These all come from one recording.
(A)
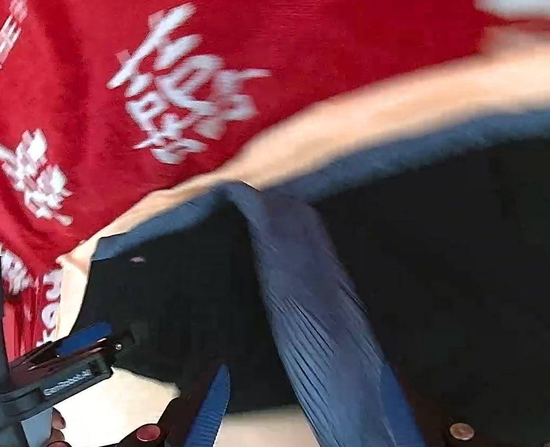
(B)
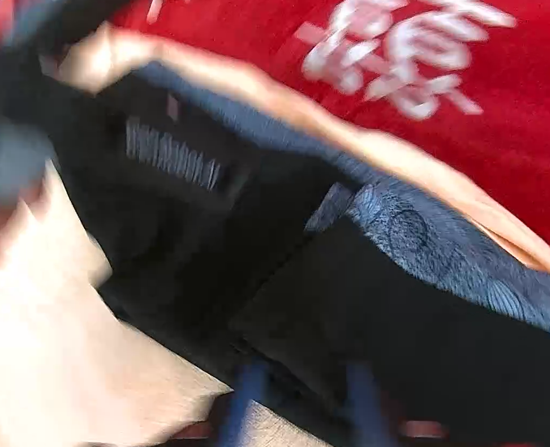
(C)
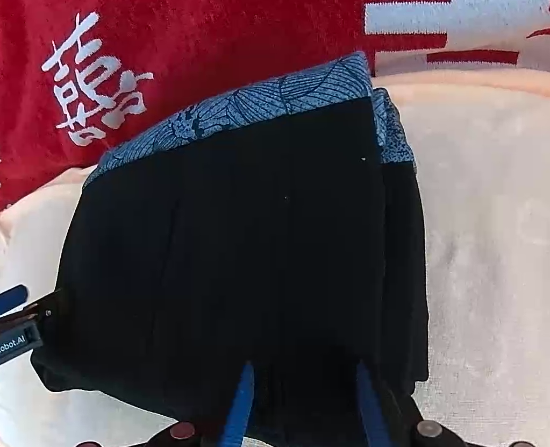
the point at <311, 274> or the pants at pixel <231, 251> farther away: the pants at pixel <231, 251>
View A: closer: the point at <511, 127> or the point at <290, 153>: the point at <511, 127>
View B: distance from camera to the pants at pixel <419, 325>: 167 mm
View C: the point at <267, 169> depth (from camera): 172 mm
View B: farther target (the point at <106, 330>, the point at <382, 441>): the point at <106, 330>
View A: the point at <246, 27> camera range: 212 mm
